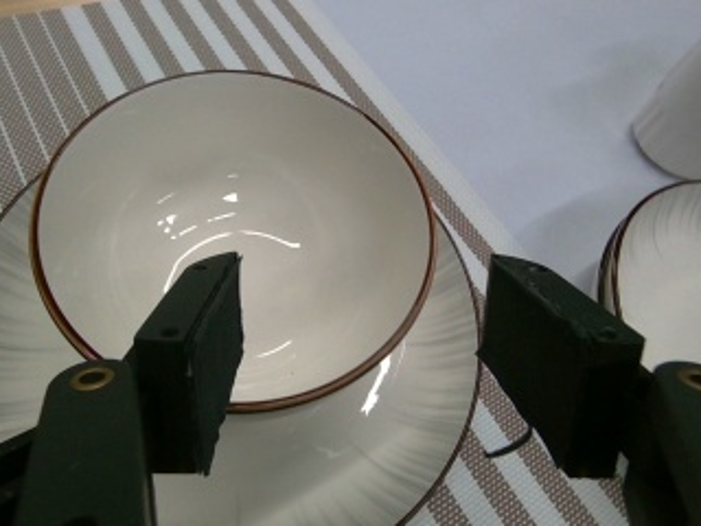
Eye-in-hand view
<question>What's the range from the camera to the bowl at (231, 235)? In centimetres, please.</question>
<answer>I'd say 19.7 cm.</answer>
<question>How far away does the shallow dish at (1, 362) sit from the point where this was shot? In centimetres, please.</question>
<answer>Its depth is about 14.7 cm.</answer>
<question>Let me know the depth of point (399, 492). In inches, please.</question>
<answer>Estimated at 6.1 in.</answer>
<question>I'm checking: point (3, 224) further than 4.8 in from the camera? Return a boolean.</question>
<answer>true</answer>
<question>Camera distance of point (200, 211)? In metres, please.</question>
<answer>0.190 m from the camera.</answer>
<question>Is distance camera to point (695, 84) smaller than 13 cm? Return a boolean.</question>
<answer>false</answer>
